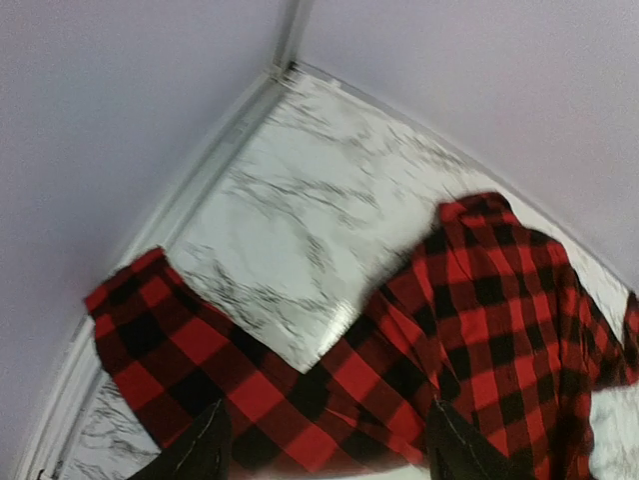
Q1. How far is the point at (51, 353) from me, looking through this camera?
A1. roughly 24.5 centimeters

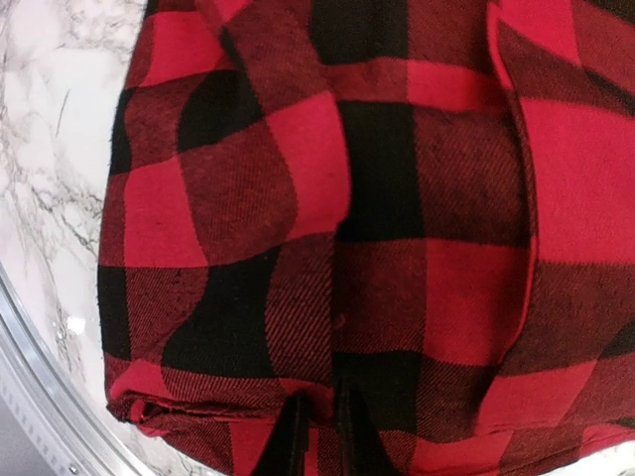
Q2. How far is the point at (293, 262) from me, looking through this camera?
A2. roughly 9.0 centimeters

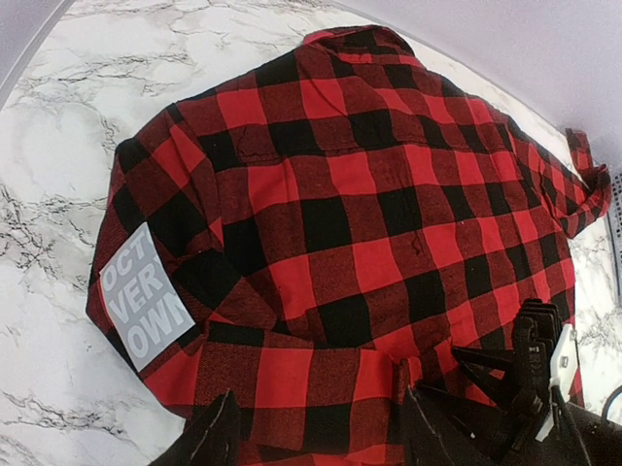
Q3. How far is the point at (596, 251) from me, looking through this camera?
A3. roughly 43.7 centimeters

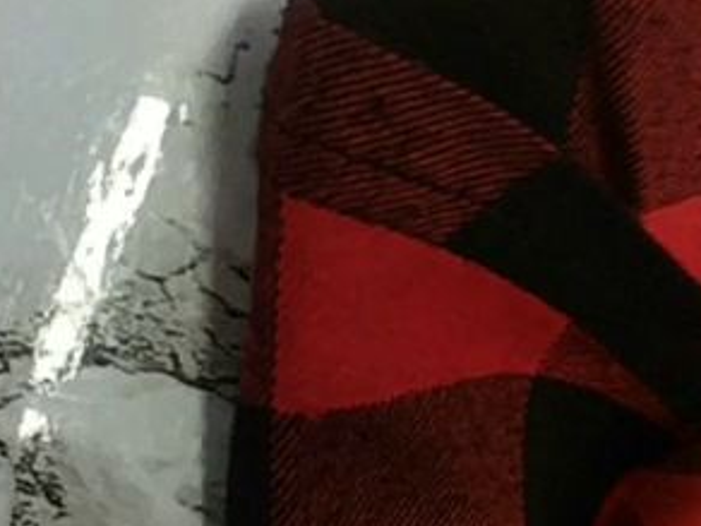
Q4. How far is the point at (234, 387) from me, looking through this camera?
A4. roughly 9.5 centimeters

